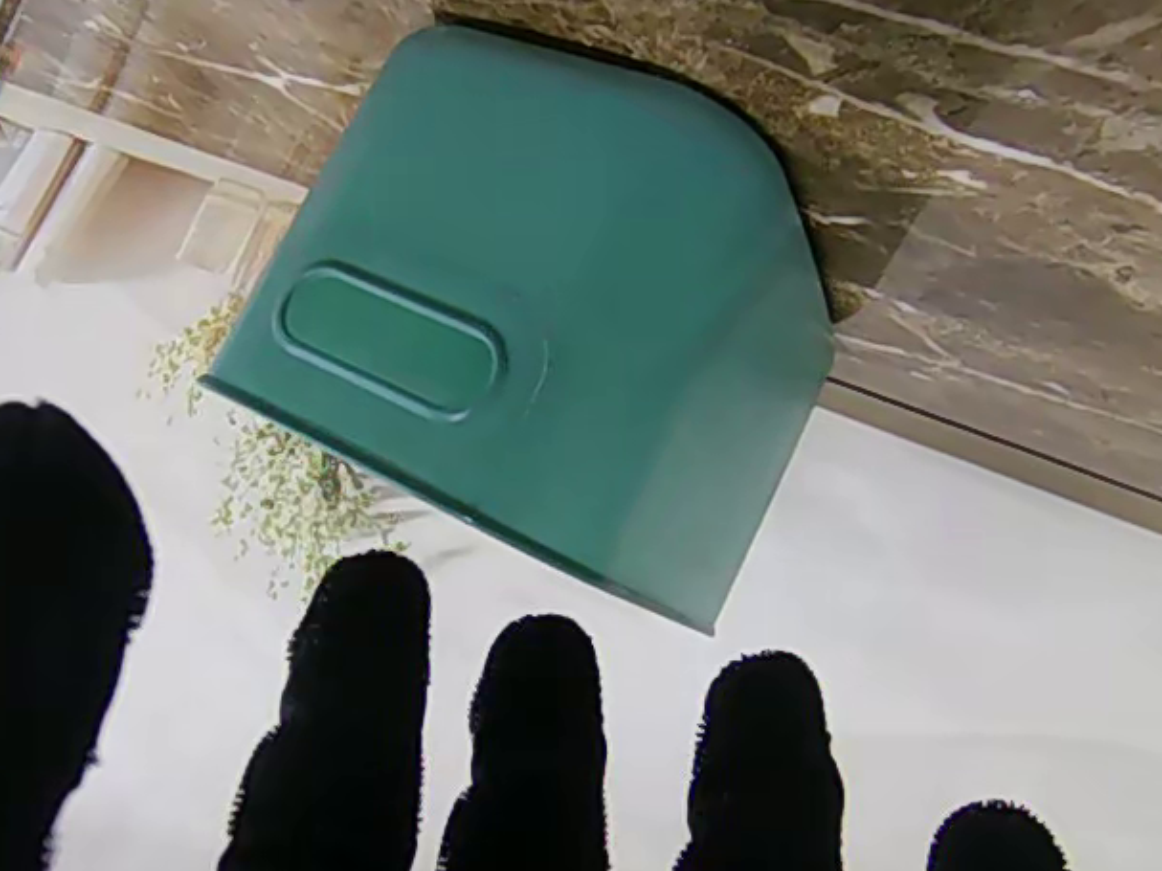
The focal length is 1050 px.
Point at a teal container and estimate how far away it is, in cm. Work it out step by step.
Location: (533, 332)
Edges: (453, 514), (670, 81)
Apparent size = √((670 - 453)² + (514 - 81)²) = 484 px
Actual size ≈ 14.3 cm
Depth = focal length · actual size / apparent size = 1050 · 14.3 / 484 = 31.0 cm
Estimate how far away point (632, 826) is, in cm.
63.8
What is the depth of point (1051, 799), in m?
0.537
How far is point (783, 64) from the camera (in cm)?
27.7
